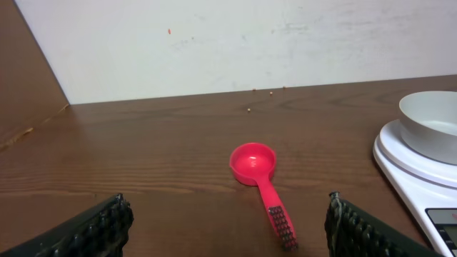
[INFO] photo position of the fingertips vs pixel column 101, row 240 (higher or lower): higher
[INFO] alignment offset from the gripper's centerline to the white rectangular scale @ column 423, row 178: right: 22.4 cm and down: 9.6 cm
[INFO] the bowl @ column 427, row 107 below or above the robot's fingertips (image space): above
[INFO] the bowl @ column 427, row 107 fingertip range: 36.8 cm
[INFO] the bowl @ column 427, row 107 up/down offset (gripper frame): down: 4.4 cm
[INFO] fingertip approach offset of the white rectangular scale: 14.4 cm
